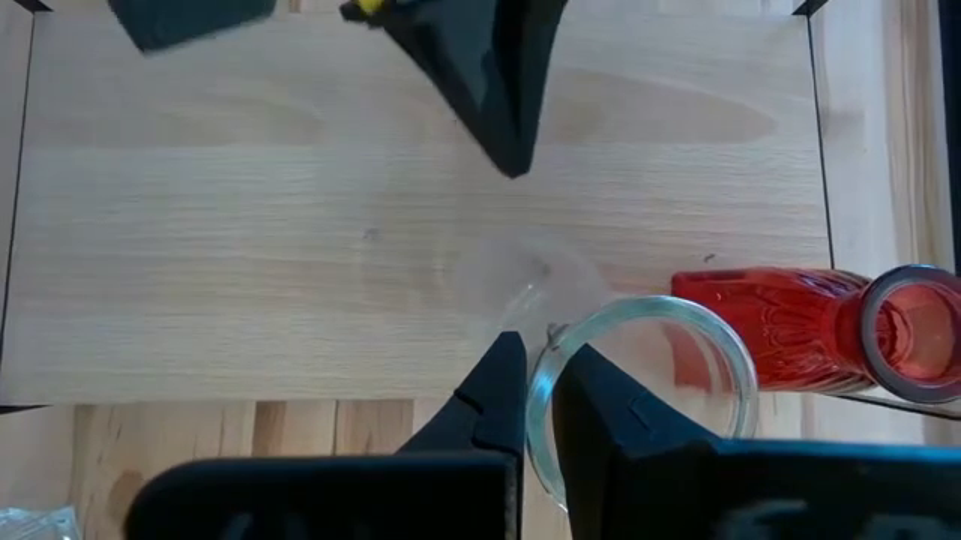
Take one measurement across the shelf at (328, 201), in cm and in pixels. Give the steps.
Actual span ≈ 40.0 cm
Edges: (18, 201), (820, 201)
Span in the image = 820 - 18 = 802 px
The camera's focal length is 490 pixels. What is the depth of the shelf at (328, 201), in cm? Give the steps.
Depth = focal length * actual span / span in the image = 490 * 40.0 / 802 = 24.4 cm
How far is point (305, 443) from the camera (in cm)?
27.1
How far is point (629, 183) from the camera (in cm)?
24.8
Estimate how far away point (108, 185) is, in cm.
23.8
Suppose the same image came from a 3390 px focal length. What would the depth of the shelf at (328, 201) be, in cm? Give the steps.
Depth = focal length * actual span / span in the image = 3390 * 40.0 / 802 = 169.1 cm
